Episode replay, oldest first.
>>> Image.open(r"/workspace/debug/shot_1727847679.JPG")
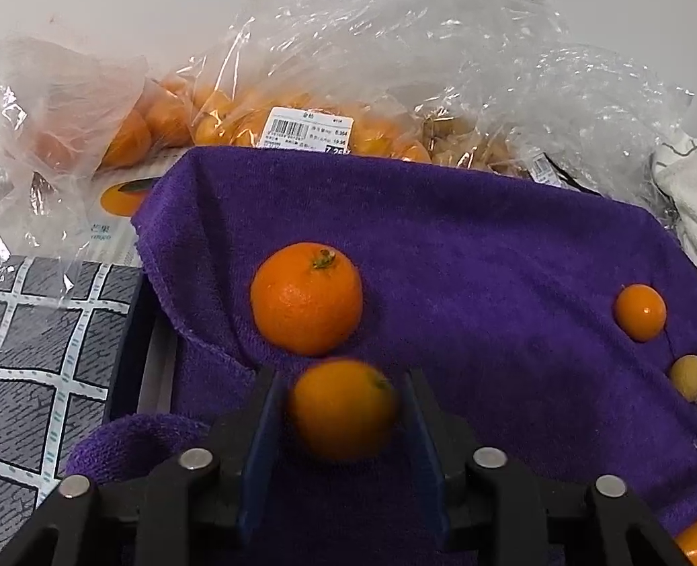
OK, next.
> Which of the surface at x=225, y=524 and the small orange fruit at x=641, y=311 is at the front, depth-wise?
the surface at x=225, y=524
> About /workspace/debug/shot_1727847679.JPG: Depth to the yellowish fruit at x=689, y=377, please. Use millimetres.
approx. 161 millimetres
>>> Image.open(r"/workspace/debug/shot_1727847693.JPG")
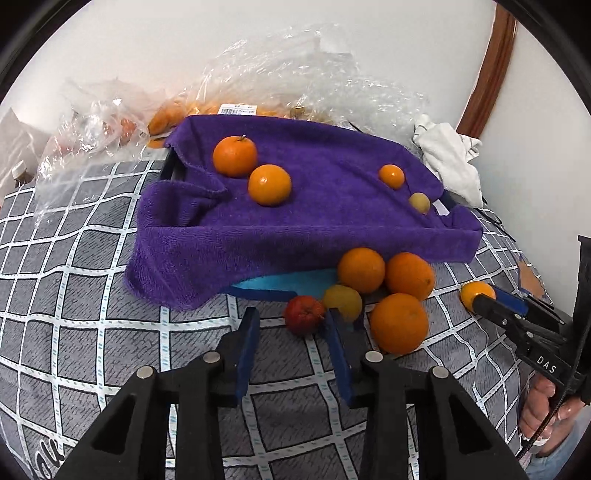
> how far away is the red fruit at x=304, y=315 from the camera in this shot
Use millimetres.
approx. 119 millimetres
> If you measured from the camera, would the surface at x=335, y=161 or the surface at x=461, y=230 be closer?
the surface at x=461, y=230
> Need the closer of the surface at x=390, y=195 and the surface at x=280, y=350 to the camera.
the surface at x=280, y=350
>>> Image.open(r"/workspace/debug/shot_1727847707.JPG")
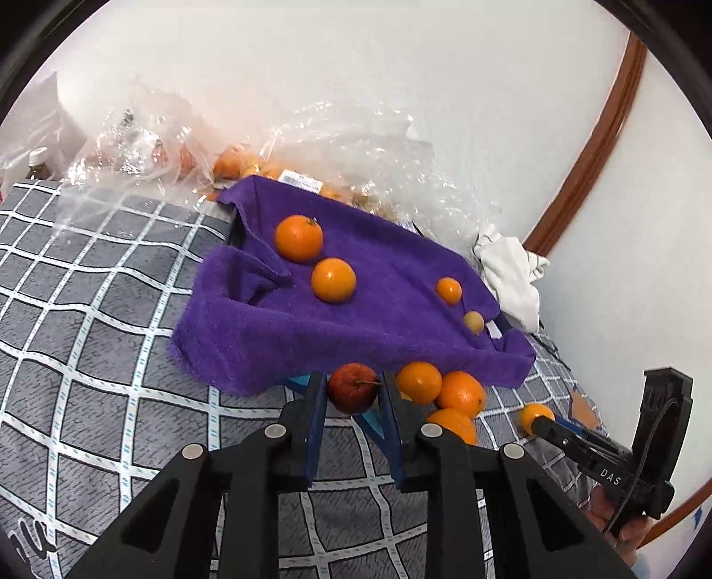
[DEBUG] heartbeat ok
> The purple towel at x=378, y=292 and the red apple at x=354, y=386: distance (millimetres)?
approx. 165 millimetres
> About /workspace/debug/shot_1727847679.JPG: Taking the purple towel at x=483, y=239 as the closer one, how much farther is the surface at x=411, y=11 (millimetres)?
approx. 40 millimetres
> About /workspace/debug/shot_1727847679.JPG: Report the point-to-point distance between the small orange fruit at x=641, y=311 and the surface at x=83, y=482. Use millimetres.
approx. 251 millimetres
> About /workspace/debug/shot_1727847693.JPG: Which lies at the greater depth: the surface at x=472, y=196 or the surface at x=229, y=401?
the surface at x=472, y=196
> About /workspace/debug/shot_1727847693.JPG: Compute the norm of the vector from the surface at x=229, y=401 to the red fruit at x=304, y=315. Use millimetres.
approx. 65 millimetres
